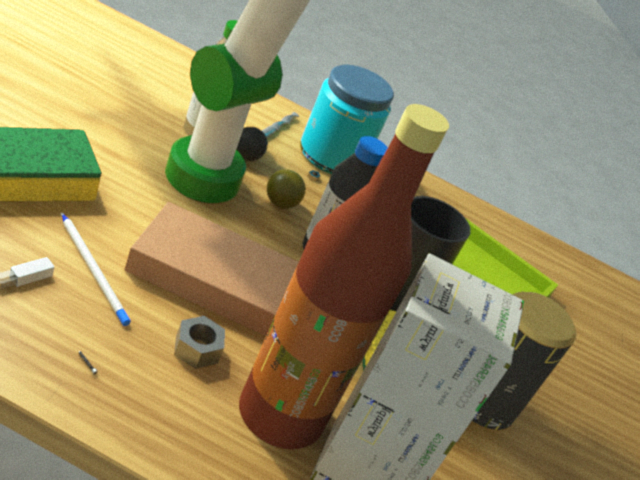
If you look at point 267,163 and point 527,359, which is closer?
point 527,359

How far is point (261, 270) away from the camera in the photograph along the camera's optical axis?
81.6 centimetres

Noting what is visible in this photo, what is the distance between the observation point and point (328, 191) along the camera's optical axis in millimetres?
865

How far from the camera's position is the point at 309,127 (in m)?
1.029

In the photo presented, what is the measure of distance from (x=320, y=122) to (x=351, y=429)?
0.461 metres

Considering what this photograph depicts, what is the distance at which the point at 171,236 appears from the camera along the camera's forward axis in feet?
2.653

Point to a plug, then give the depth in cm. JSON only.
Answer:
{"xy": [27, 273], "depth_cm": 73.6}

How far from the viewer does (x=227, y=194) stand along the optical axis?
914 mm

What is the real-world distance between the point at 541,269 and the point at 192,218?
0.439 metres

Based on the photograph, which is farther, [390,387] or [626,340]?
[626,340]

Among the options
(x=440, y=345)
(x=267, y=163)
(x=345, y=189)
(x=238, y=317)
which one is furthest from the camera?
(x=267, y=163)

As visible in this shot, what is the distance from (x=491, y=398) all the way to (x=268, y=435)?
0.209 m

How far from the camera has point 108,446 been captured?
25.55 inches

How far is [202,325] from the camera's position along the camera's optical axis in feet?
2.462

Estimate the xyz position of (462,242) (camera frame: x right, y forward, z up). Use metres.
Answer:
(0.134, 0.821, -0.002)

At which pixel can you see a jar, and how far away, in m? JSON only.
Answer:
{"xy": [345, 115], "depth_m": 0.985}

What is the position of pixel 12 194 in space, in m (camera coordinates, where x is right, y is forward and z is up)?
(-0.285, 0.807, 0.042)

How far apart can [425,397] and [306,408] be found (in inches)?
4.42

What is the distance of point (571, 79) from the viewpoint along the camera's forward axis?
4145 mm
